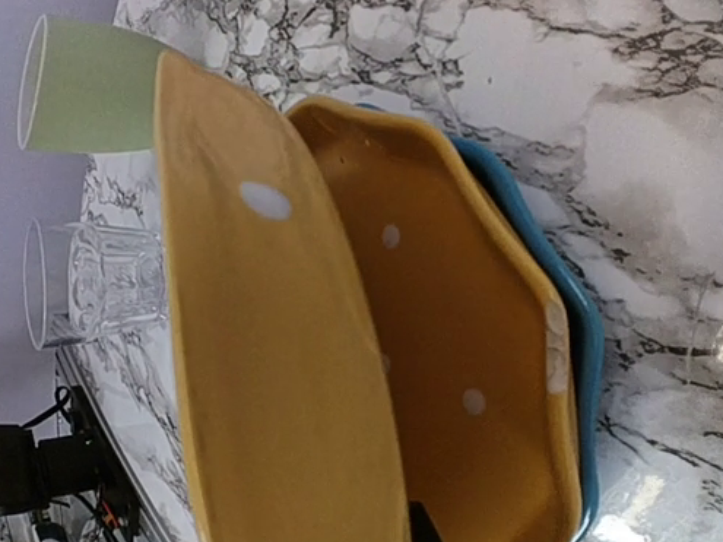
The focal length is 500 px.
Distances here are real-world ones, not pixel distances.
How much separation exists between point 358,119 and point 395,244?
0.118 feet

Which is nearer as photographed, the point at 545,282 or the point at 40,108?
the point at 545,282

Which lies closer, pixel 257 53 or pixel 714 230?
pixel 714 230

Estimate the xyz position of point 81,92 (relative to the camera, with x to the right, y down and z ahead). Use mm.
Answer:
(-145, -94, 224)

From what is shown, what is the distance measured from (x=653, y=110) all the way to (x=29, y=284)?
1.167 ft

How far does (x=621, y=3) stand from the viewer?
12.0 centimetres

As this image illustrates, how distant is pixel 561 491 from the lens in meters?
0.094

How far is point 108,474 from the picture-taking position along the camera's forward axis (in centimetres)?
41.8

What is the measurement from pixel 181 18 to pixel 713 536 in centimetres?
39.2

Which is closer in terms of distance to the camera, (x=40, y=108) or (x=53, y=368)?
(x=40, y=108)

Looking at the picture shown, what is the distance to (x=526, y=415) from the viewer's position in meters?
0.107

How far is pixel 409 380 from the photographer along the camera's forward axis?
5.42 inches

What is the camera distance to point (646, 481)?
11.9cm

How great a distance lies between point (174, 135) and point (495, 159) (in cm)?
9.1

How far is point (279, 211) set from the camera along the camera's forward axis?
0.209 ft

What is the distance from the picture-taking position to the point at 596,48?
0.416ft

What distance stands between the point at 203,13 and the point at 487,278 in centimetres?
27.1

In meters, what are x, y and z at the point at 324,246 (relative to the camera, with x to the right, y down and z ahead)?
(-0.005, -0.003, 0.067)

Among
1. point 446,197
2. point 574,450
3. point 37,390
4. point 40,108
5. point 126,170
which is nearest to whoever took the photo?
point 574,450

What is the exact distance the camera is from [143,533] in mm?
391

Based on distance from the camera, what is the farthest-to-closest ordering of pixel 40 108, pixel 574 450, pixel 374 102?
pixel 40 108, pixel 374 102, pixel 574 450

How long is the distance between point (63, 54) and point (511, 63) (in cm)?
21.5

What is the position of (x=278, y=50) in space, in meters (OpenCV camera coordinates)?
(-0.040, -0.109, 0.230)
